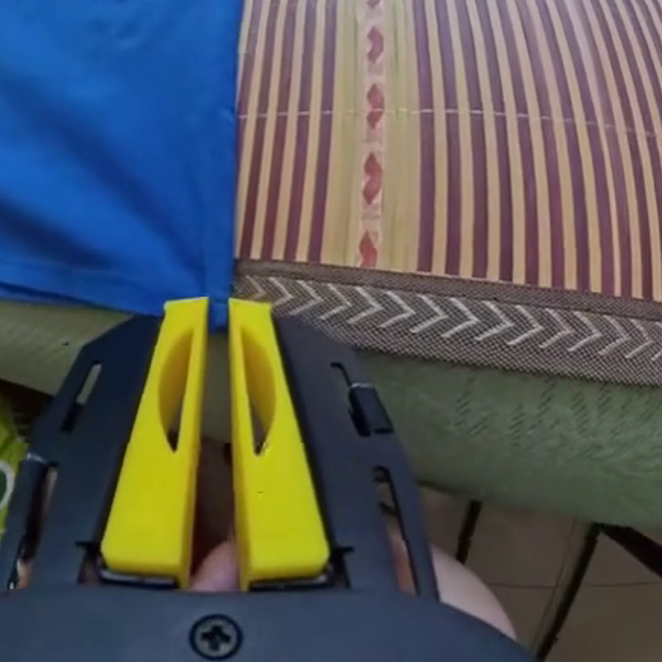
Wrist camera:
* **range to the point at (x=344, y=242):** 29.9 centimetres
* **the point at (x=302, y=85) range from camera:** 31.5 centimetres
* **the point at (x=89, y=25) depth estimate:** 35.7 centimetres
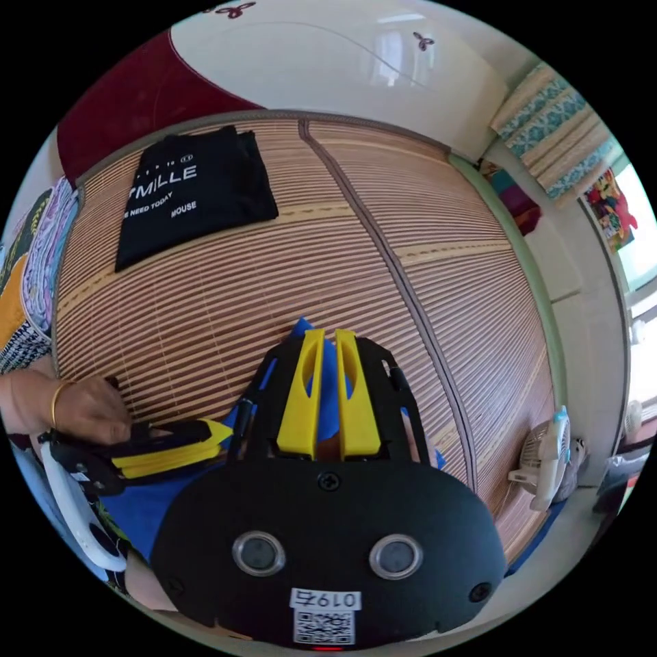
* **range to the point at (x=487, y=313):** 58.0 centimetres
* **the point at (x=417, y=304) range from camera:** 49.0 centimetres
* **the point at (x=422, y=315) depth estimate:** 48.6 centimetres
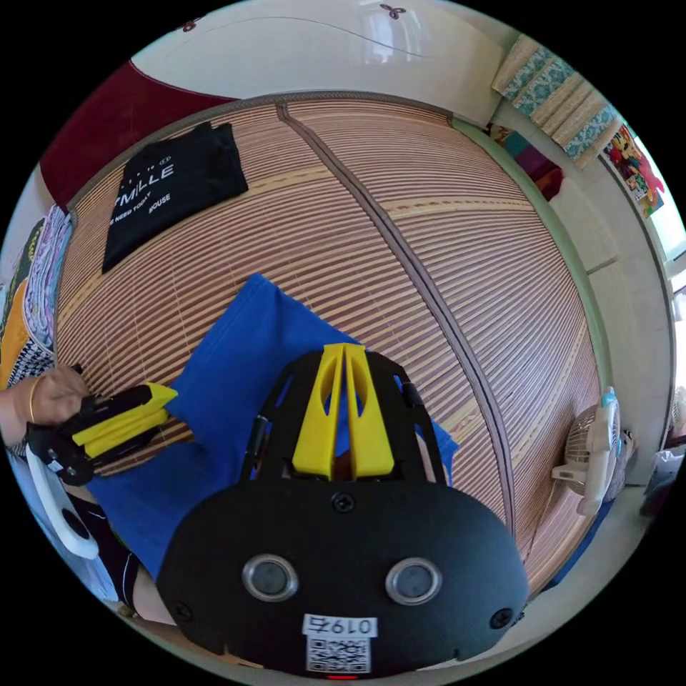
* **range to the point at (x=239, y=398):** 28.5 centimetres
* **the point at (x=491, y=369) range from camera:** 39.1 centimetres
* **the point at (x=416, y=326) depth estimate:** 37.8 centimetres
